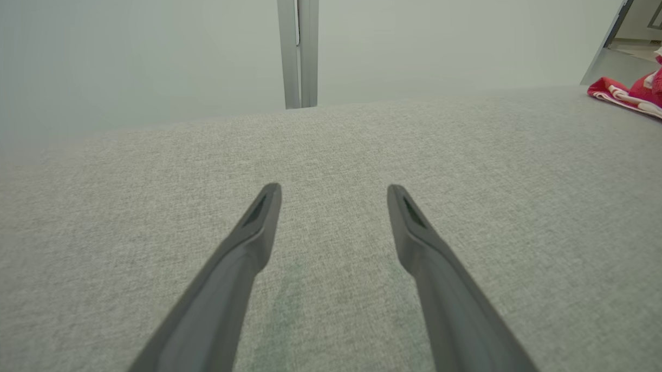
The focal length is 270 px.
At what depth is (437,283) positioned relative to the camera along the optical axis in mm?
68

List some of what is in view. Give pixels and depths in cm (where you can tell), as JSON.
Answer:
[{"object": "garment", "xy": [638, 95]}, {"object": "metal post", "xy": [309, 53], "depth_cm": 54.8}]

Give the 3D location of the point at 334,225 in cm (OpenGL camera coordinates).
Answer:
(0.2, -2.2, -15.0)

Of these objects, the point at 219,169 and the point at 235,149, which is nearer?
the point at 219,169

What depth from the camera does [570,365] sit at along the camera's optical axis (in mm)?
101

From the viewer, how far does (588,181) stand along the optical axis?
193 mm

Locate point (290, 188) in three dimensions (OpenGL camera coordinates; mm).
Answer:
(-27, -2, -175)

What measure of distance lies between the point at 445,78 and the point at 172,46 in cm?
63.7

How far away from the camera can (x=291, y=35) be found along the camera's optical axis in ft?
1.69

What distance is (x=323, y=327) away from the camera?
0.11 meters

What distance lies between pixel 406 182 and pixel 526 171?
0.10 metres

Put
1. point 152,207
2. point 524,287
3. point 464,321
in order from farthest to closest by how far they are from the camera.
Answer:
point 152,207, point 524,287, point 464,321

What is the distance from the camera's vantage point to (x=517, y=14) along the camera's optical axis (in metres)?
0.65

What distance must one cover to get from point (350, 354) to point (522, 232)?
0.12 meters

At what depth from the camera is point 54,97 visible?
0.44 m

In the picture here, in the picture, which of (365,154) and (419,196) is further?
(365,154)

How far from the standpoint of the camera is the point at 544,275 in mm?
131

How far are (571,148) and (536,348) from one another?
209mm
